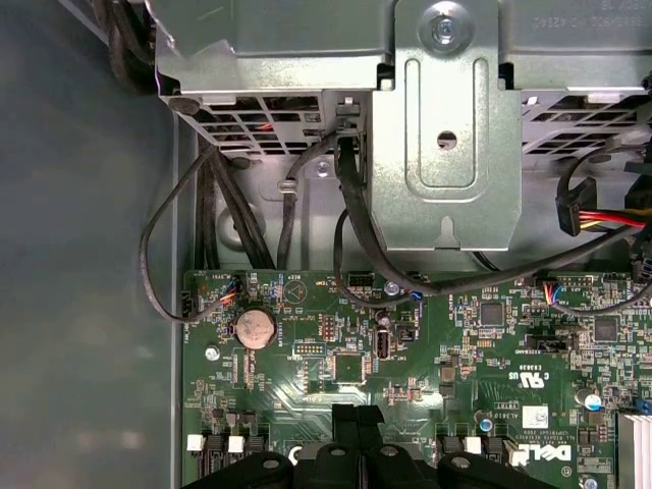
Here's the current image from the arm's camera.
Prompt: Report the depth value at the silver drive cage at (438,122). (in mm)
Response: 130mm

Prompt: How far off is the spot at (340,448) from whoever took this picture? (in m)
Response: 0.107m

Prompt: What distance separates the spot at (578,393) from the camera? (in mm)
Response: 204mm

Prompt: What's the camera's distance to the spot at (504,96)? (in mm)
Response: 129mm

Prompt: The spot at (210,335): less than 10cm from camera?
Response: no

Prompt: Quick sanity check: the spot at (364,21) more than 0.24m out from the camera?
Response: no

